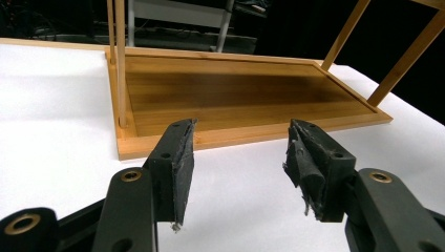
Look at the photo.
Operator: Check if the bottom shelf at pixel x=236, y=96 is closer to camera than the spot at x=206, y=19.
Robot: yes
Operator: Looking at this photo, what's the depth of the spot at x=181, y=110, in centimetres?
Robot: 28.7
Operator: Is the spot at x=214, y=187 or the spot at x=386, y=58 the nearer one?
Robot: spot at x=214, y=187
